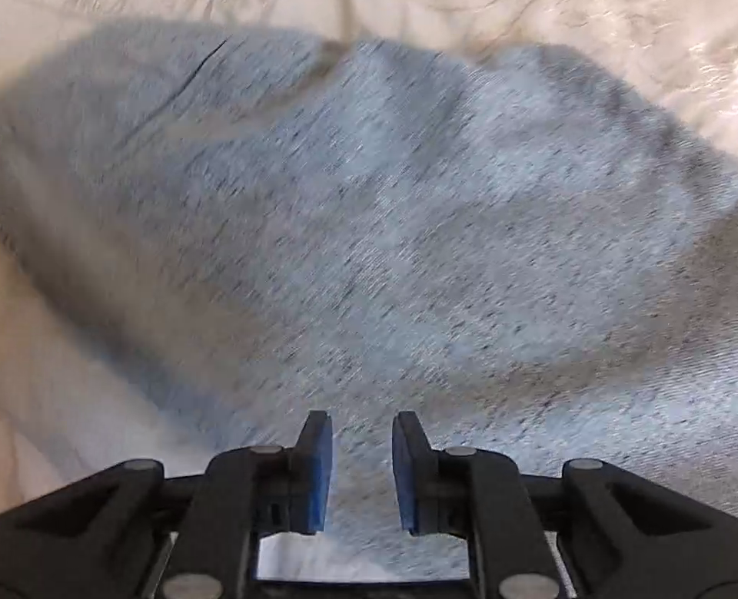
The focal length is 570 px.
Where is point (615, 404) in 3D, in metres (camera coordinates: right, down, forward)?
(0.087, 0.037, 0.188)

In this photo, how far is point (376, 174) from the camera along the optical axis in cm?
23.3

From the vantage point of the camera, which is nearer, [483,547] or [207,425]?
[483,547]

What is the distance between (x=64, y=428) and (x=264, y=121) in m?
0.168

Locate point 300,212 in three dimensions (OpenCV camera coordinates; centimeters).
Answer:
(-2.8, -3.6, 23.1)

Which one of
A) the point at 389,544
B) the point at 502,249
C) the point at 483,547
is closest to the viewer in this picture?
the point at 483,547

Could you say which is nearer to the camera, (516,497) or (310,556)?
(516,497)

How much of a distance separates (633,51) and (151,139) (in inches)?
10.02

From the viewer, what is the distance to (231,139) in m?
0.248

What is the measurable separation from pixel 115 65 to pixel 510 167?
0.236 metres

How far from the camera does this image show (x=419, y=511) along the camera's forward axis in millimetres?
95

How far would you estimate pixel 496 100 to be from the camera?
0.233m

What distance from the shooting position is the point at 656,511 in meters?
0.073

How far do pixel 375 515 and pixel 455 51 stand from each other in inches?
9.13

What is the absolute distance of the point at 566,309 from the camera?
204 millimetres

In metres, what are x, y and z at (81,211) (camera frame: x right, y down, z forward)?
(-0.140, -0.043, 0.252)

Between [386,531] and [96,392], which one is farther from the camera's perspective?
[96,392]

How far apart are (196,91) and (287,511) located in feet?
0.773

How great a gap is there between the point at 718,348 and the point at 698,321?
13 mm

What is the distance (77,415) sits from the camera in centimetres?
22.7

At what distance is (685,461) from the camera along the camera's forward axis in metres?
0.175

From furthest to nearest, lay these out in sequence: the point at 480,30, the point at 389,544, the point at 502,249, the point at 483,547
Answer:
the point at 480,30 > the point at 502,249 > the point at 389,544 > the point at 483,547

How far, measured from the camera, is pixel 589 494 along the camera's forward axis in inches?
3.08
